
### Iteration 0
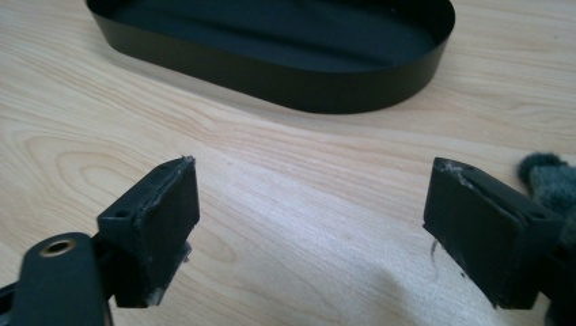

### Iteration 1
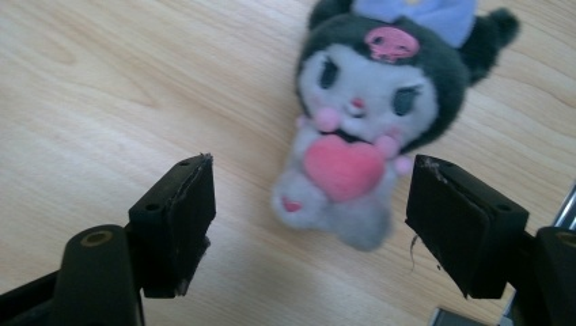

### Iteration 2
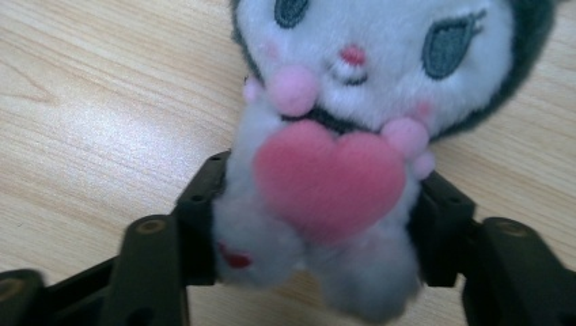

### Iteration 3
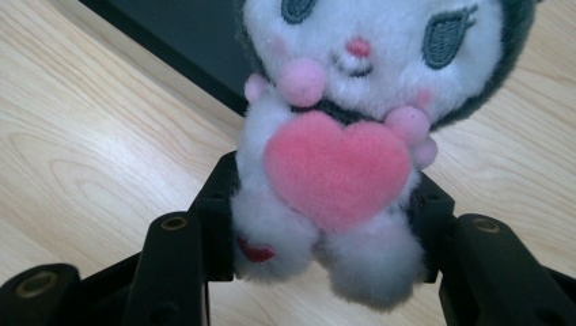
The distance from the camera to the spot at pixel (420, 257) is 7.7 centimetres.
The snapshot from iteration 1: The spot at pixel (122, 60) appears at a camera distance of 15.4 centimetres.
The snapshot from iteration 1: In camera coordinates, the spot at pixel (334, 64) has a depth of 11.3 centimetres.
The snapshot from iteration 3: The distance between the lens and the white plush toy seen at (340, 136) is 6.7 centimetres.
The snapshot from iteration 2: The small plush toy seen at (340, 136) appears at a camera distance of 6.8 centimetres.
